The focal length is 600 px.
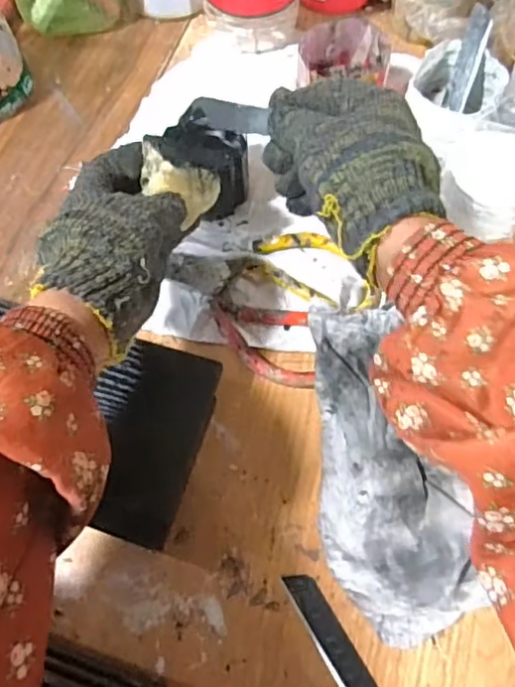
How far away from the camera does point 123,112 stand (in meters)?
0.51

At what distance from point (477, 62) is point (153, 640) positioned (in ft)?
1.48

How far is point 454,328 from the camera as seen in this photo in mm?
253

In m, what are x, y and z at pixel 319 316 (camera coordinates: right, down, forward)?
(0.042, -0.019, 0.406)

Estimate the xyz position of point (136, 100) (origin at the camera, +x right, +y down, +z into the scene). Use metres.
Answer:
(-0.108, -0.216, 0.519)

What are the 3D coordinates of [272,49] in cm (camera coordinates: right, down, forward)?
(1.4, -27.5, 53.8)

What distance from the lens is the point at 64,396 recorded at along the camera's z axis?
0.802 feet

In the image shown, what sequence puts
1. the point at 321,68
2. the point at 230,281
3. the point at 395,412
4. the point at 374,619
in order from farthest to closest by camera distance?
the point at 321,68
the point at 230,281
the point at 374,619
the point at 395,412

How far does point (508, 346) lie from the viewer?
25.3 centimetres

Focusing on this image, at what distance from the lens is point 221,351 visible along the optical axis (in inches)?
17.05

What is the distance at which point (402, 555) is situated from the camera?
1.185ft

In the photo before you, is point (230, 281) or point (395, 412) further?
point (230, 281)

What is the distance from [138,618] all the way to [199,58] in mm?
458

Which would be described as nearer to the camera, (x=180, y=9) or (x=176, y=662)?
(x=176, y=662)

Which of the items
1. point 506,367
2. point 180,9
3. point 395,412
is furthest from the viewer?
point 180,9

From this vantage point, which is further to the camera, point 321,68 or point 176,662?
point 321,68

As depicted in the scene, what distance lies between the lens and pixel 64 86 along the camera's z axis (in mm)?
526

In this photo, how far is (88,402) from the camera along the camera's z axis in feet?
0.86

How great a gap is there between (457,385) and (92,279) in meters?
0.18

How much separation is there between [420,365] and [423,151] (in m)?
0.11

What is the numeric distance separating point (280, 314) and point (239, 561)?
0.16 metres

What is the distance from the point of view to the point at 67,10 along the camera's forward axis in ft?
1.75

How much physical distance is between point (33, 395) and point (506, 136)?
0.36 meters
